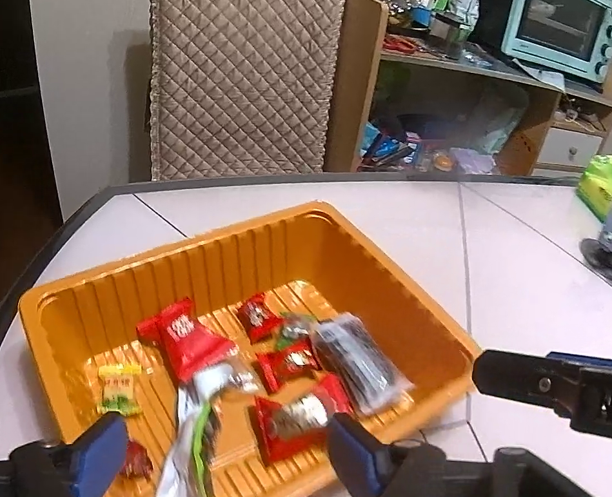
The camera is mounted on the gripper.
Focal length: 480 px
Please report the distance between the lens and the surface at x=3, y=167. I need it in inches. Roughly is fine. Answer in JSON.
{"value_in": 71}
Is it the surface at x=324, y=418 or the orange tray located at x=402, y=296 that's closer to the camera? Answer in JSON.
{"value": "surface at x=324, y=418"}
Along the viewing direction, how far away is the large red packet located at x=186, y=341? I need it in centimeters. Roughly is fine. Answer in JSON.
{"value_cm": 34}
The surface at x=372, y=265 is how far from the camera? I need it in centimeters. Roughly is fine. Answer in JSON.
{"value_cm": 39}
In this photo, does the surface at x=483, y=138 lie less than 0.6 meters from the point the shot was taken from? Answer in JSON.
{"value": false}
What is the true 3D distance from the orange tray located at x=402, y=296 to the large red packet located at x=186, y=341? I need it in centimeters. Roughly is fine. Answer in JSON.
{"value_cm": 17}
